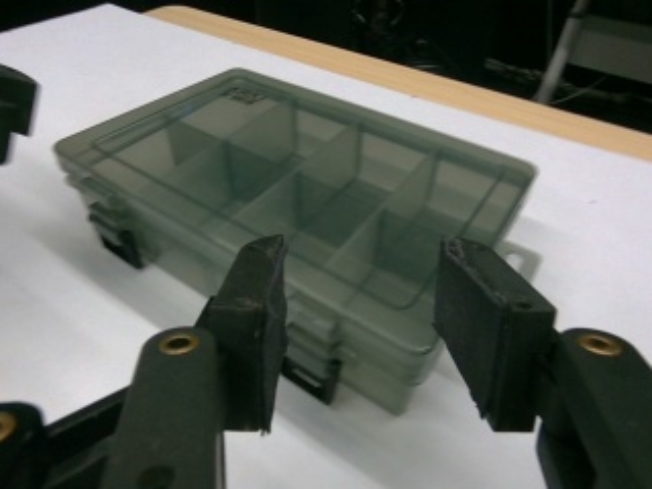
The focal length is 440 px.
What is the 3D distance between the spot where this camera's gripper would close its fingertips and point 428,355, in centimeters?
4.7

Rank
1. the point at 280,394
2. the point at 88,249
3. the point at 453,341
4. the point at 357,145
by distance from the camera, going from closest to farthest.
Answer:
the point at 453,341
the point at 280,394
the point at 88,249
the point at 357,145

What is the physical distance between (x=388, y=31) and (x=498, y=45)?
460mm

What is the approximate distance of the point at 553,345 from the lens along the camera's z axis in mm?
72

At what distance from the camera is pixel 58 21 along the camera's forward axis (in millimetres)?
473

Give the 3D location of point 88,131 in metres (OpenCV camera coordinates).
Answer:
(-0.122, -0.058, 0.225)

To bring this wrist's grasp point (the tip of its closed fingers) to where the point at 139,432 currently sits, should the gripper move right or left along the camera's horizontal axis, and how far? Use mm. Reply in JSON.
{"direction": "left", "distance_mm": 30}

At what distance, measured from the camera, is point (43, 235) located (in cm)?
23.9

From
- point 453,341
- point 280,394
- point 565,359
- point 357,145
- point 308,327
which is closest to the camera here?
point 565,359

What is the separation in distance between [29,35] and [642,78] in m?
1.57

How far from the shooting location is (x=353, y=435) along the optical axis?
0.17 metres

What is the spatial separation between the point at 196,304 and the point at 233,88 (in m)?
0.15

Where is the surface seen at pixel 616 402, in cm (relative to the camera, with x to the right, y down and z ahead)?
(3.7, 2.0, 5.6)

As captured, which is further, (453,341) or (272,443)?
(272,443)

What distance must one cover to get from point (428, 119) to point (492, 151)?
127 mm

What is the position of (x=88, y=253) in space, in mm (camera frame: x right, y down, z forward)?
(-124, 5, 231)

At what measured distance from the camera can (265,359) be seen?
7.5cm

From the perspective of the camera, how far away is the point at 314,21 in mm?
1502

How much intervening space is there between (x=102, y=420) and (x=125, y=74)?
39.2 cm

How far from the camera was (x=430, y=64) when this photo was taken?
1854mm

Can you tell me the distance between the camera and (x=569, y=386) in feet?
0.21

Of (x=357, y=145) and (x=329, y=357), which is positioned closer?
(x=329, y=357)

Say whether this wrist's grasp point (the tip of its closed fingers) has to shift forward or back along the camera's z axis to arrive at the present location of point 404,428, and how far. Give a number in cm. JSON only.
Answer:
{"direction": "forward", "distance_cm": 5.7}

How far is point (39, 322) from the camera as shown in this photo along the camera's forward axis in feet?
0.65

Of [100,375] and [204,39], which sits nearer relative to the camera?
[100,375]

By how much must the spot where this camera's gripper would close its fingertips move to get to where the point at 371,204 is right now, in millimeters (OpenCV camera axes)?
(19, -30, 153)

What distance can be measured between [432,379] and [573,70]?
185.3 centimetres
